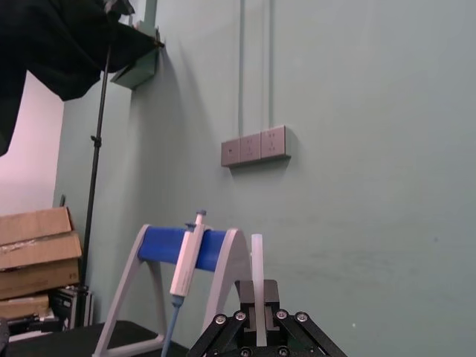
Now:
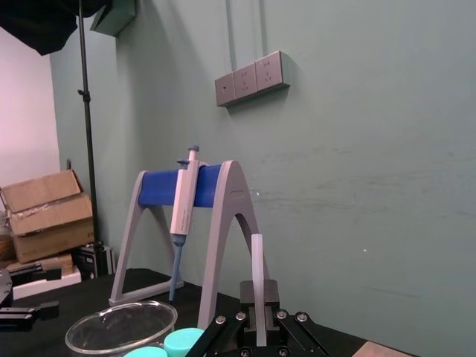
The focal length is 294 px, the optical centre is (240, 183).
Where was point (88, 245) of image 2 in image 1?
[68, 287]
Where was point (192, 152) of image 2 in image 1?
[199, 215]
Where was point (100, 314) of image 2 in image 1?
out of view
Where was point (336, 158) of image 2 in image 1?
[330, 230]
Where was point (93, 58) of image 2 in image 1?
[107, 105]
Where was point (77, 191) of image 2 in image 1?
[68, 229]
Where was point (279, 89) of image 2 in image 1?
[281, 159]
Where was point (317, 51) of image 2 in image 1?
[318, 130]
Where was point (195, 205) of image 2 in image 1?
[196, 267]
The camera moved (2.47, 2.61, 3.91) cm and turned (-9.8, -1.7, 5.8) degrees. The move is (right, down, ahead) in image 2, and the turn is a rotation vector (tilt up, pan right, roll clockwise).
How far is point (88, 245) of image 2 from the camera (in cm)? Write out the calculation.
In image 1: (68, 287)
Lens distortion: small
With the camera's turn undone = (68, 287) rotated by (9.8, 1.7, -5.8) degrees = (95, 247)
Parallax in x = 95 - 88 = 7 px, too small to triangulate
Estimated depth ≈ 174.2 cm
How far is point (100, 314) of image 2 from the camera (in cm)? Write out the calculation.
In image 1: out of view, so can't triangulate
Estimated depth ≈ 29.5 cm
